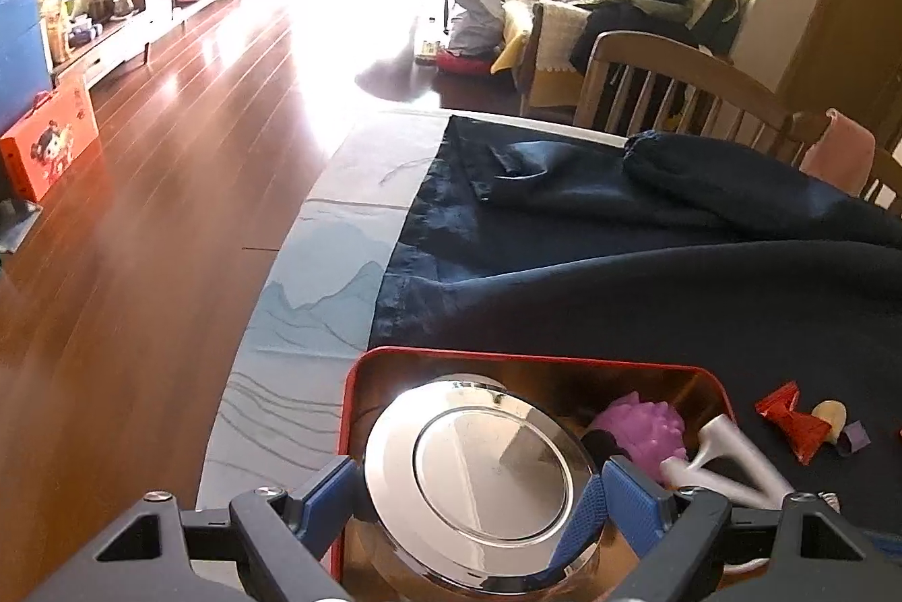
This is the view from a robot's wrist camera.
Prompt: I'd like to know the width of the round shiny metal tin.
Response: 6.1 cm

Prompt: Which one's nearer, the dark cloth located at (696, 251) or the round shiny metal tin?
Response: the round shiny metal tin

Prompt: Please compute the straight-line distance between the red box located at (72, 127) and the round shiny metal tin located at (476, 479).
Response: 222.1 cm

